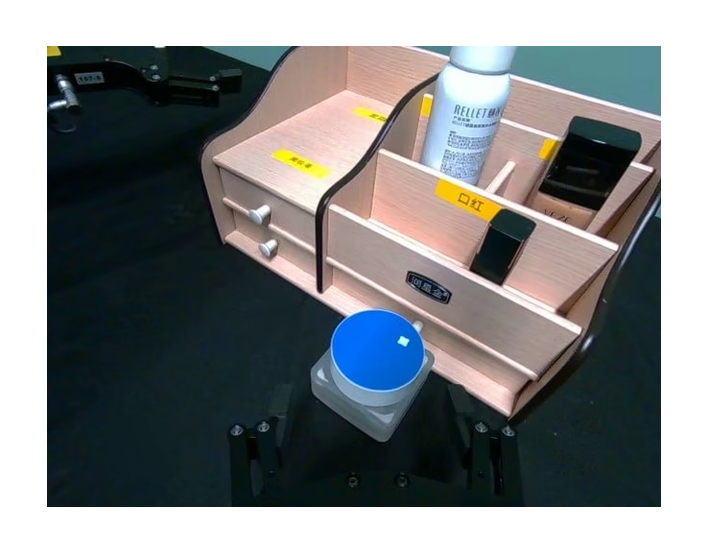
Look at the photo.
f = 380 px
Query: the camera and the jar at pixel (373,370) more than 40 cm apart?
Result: no
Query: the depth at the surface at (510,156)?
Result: 27.0 cm
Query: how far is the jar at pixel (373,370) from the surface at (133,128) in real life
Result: 45.1 cm
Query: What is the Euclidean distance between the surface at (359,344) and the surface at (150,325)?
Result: 16.7 cm
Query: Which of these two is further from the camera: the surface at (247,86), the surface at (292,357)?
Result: the surface at (247,86)
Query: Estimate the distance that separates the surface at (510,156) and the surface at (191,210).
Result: 28.8 cm
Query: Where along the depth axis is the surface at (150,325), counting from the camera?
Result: 28.0 cm
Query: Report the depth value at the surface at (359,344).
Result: 21.5 cm
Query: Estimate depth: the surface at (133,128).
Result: 46.5 cm
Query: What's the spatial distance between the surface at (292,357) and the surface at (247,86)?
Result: 47.0 cm
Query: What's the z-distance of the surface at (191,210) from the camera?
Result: 36.8 cm
